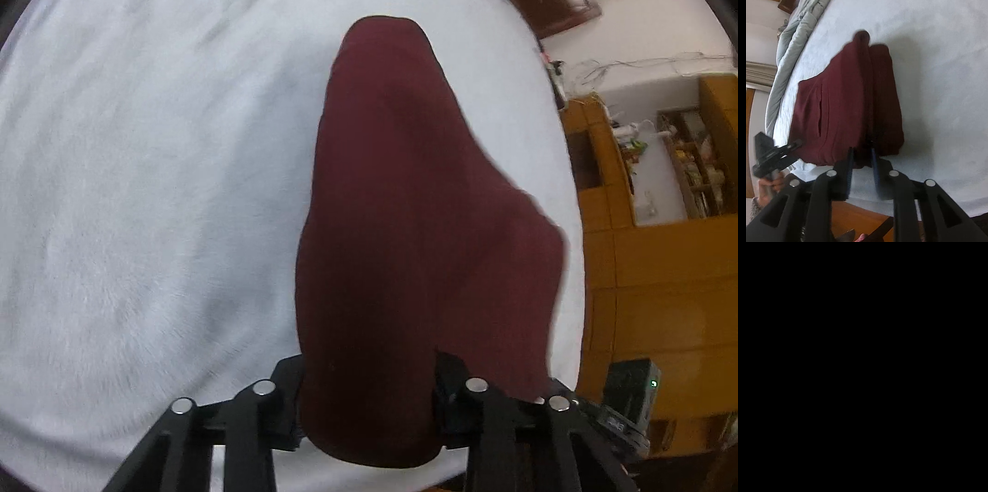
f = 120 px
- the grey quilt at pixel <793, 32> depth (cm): 73.3
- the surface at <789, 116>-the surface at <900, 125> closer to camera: surface at <900, 125>
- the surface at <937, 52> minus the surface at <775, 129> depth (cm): -60.8
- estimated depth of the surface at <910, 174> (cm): 14.9
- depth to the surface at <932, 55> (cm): 14.3
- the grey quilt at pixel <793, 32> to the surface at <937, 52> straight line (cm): 122.0
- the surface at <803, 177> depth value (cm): 37.5
